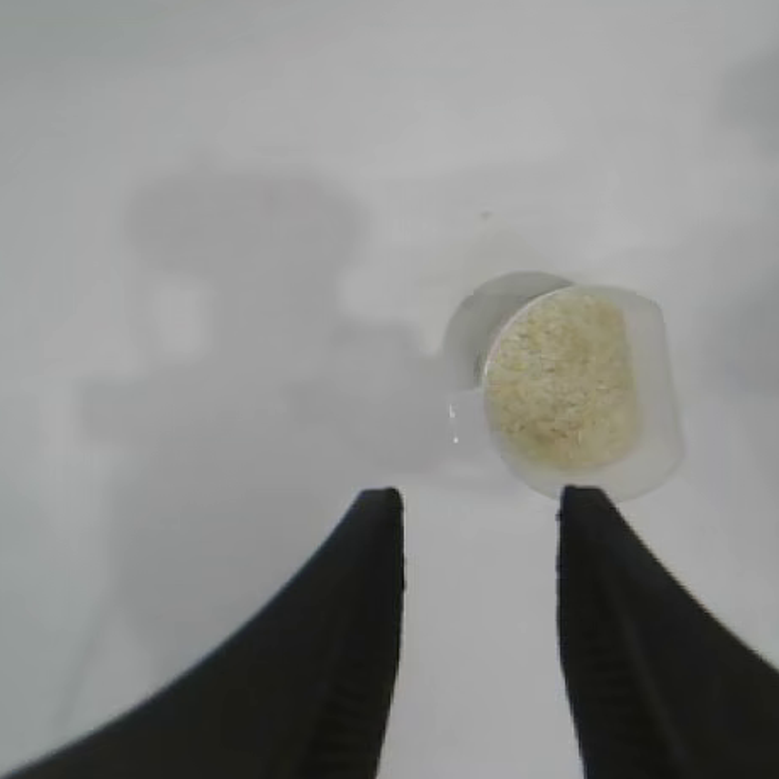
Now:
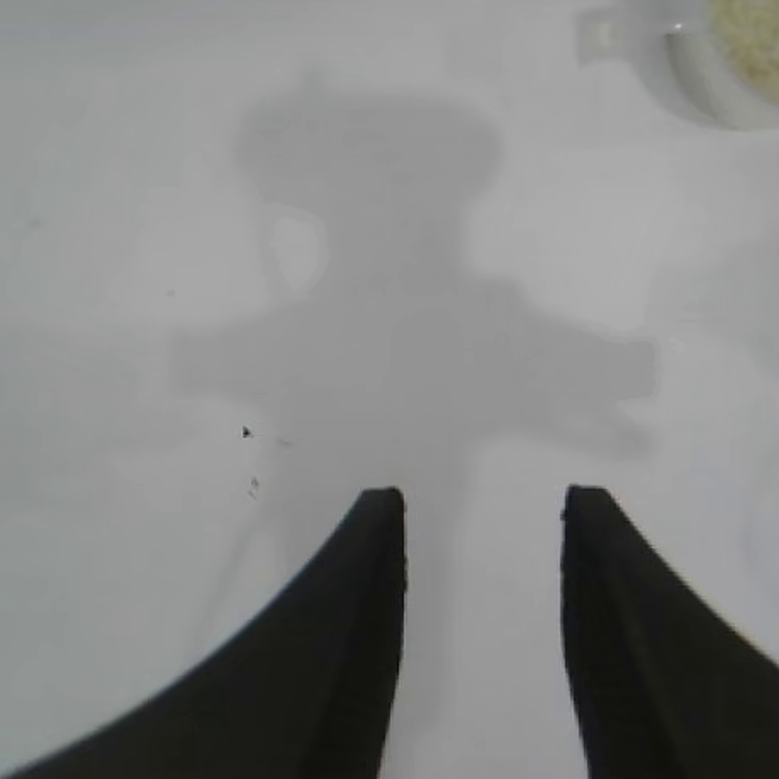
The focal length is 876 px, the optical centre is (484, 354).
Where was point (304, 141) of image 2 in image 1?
[158, 495]
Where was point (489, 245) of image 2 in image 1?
hidden
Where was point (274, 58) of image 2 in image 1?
[125, 426]
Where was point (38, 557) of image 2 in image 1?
out of view
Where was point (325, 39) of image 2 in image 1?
[172, 406]
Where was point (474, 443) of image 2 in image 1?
hidden
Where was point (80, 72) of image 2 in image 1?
out of view
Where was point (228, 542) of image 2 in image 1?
out of view
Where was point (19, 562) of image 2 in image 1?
out of view
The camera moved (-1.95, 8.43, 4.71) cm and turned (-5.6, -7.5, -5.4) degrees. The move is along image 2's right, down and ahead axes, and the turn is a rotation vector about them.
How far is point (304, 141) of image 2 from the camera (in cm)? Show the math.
In image 1: (158, 495)
Lens distortion: small
Without the rotation = (158, 495) rotated by (5.6, 7.5, 5.4) degrees = (278, 380)
Shift in y = 380 - 141 = 239 px
Pixels from centre = 380 - 354 = 26 px
Depth = (focal length * move down - pixels from centre * move ahead) / shift = (876 * 8.43 - 26 * 4.71) / 239 = (7384.68 - 122.46) / 239 = 7262.22 / 239 = 30.4 cm
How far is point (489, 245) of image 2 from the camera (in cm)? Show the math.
In image 1: hidden, so can't triangulate
Depth ~ 30.8 cm
